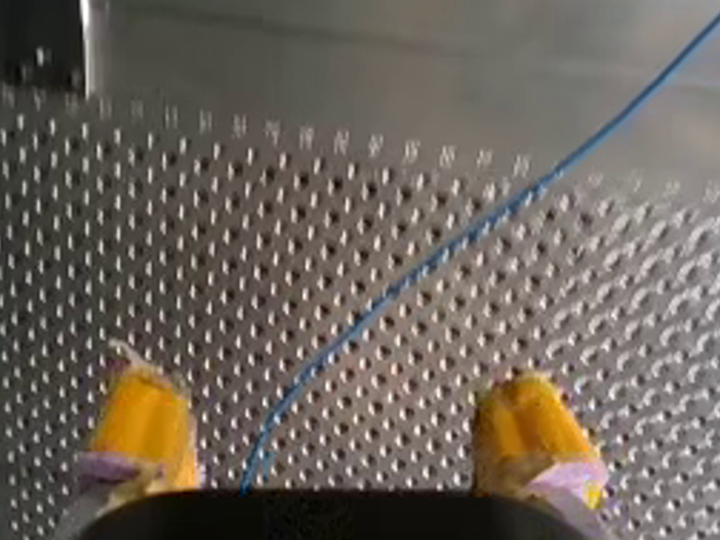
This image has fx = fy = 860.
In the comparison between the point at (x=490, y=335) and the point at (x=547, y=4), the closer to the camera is the point at (x=547, y=4).
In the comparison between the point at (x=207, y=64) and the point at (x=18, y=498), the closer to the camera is the point at (x=207, y=64).
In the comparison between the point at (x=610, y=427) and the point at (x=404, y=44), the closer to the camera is the point at (x=404, y=44).
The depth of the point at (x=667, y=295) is 49.2 centimetres.
